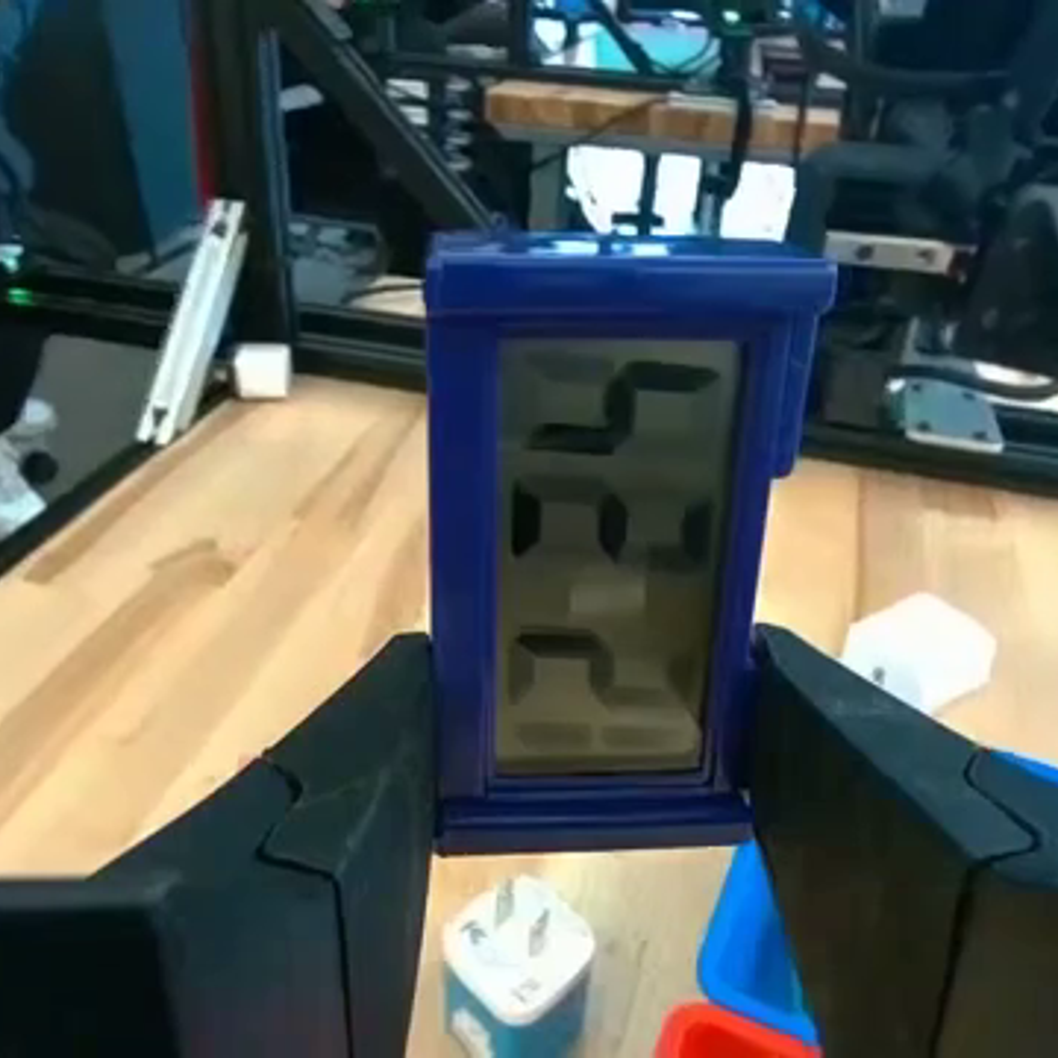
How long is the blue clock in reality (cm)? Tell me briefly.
Judging from the image, the blue clock is about 5.9 cm long.
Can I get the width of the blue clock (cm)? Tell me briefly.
Measured across, the blue clock comes to 3.1 cm.
